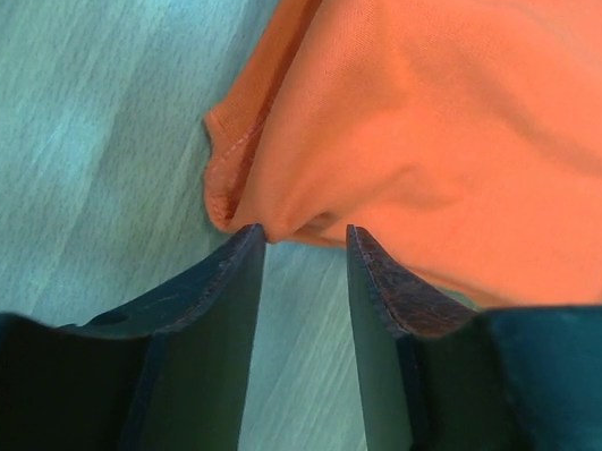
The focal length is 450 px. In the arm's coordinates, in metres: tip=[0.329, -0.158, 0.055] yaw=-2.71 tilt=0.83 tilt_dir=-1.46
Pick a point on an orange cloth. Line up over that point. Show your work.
Orange cloth: at (458, 87)
Going straight down, the gripper lands at: (292, 225)
Error right in the picture ≈ 0.065 m
Error up in the picture ≈ 0.051 m
Picture right, in the arm's axes = (cos(yaw), sin(yaw)) = (cos(-2.71), sin(-2.71)) = (-0.908, -0.418)
Picture up, in the arm's axes = (-sin(yaw), cos(yaw)) = (0.418, -0.908)
Move = error right × picture right + error up × picture up = 0.065 × (-0.908, -0.418) + 0.051 × (0.418, -0.908) = (-0.038, -0.073) m
Goal = tip + move = (0.329, -0.158) + (-0.038, -0.073) = (0.291, -0.231) m
Length of the move = √((-0.038)² + (-0.073)²) = 0.082 m
Lined up to begin with (within 0.02 m)? 0.082 ≥ 0.02, so no
